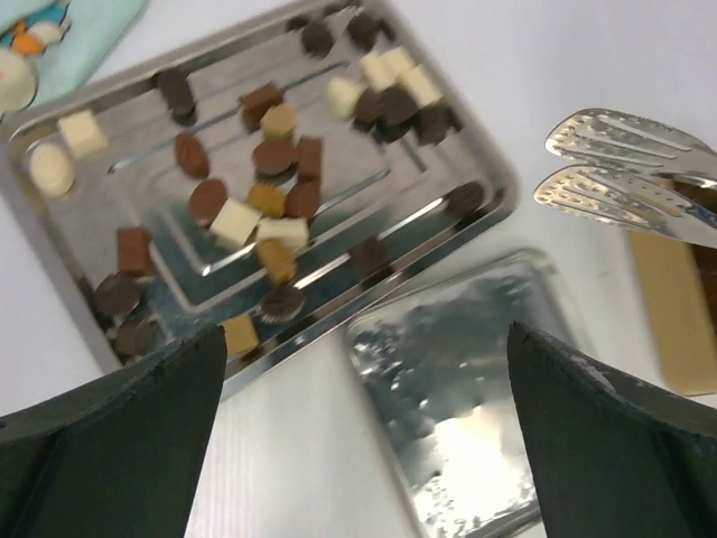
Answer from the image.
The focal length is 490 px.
Q: Teleop check — nudging the hand 10 centimeters forward, would it still be short of the tray at 124,168?
A) No B) Yes
A: B) Yes
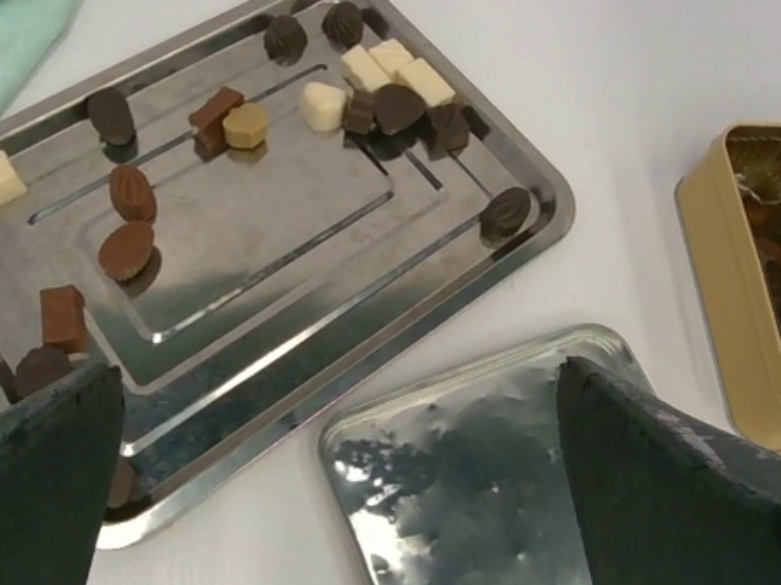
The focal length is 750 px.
Q: Teleop check — nudging the hand 10 centimeters forward, would it still be short of the steel tray at 295,225?
A) No B) Yes
A: B) Yes
